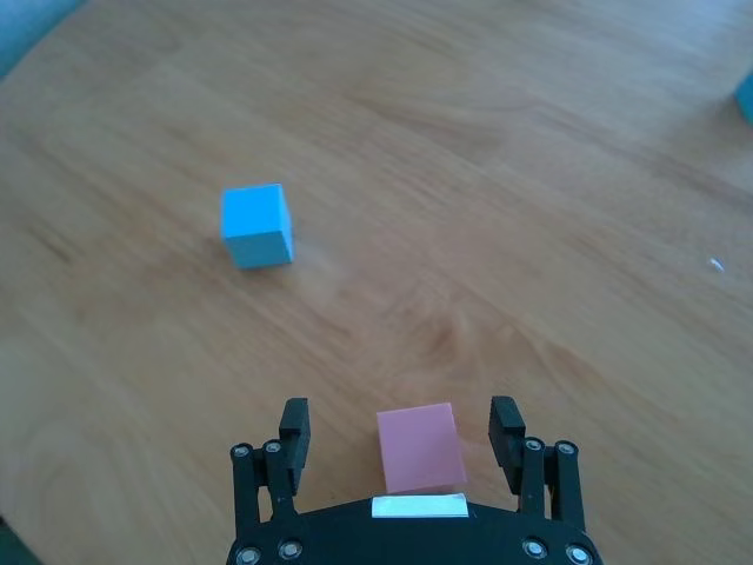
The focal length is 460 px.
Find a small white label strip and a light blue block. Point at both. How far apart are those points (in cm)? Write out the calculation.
Small white label strip: pixel (430, 505), depth ~ 10.6 cm
Light blue block: pixel (257, 228), depth ~ 22.4 cm
Difference across the image ~ 10.4 cm
Depth difference = 22.4 - 10.6 = 11.8 cm
Straight-line distance = sqrt(difference across the image**2 + depth difference**2) = sqrt(10.4**2 + 11.8**2) = 15.7 cm
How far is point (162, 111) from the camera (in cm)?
30.6
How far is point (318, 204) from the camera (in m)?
0.268
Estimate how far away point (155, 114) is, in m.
0.305
